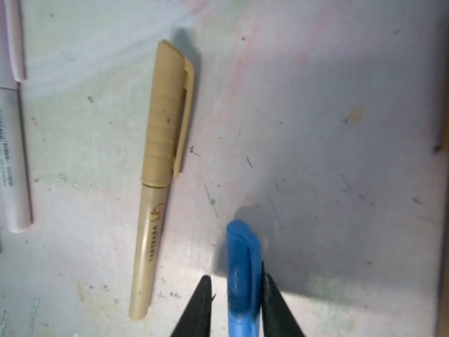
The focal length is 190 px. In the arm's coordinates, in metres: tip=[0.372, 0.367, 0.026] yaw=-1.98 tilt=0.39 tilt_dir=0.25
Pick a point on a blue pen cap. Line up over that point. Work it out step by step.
Blue pen cap: at (244, 261)
Spot straight below the gripper: (231, 285)
Offset right in the picture ≈ 0.008 m
Offset up in the picture ≈ 0.015 m
Picture right, in the arm's axes = (cos(yaw), sin(yaw)) = (cos(-1.98), sin(-1.98)) = (-0.398, -0.917)
Picture up, in the arm's axes = (-sin(yaw), cos(yaw)) = (0.917, -0.398)
Move = offset right * picture right + offset up * picture up = 0.008 * (-0.398, -0.917) + 0.015 * (0.917, -0.398) = (0.011, -0.013) m
Goal = tip + move = (0.372, 0.367) + (0.011, -0.013) = (0.383, 0.354) m
Distance to move = sqrt(0.011^2 + (-0.013)^2) = 0.017 m
Lined up before moving (within 0.02 m)? 0.017 < 0.02, so yes
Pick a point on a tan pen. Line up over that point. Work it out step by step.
Tan pen: at (173, 68)
Spot straight below the gripper: (231, 285)
Offset right in the picture ≈ -0.024 m
Offset up in the picture ≈ 0.094 m
Picture right, in the arm's axes = (cos(yaw), sin(yaw)) = (cos(-1.98), sin(-1.98)) = (-0.398, -0.917)
Picture up, in the arm's axes = (-sin(yaw), cos(yaw)) = (0.917, -0.398)
Move = offset right * picture right + offset up * picture up = -0.024 * (-0.398, -0.917) + 0.094 * (0.917, -0.398) = (0.096, -0.015) m
Goal = tip + move = (0.372, 0.367) + (0.096, -0.015) = (0.468, 0.352) m
Distance to move = sqrt(0.096^2 + (-0.015)^2) = 0.097 m
Lined up before moving (within 0.02 m)? 0.097 >= 0.02, so no
